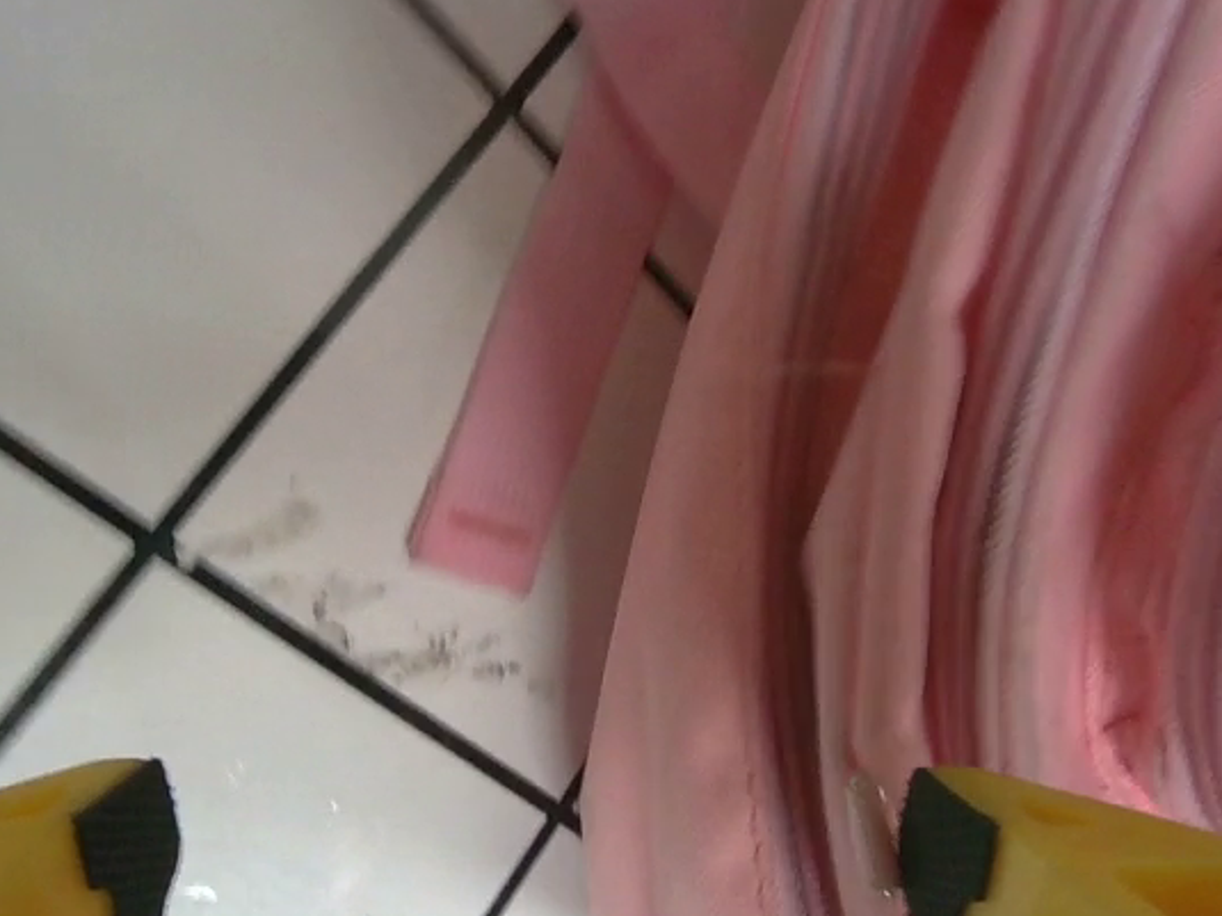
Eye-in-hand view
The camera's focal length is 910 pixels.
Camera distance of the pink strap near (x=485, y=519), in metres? 0.173
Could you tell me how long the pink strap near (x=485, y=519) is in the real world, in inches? 3.7
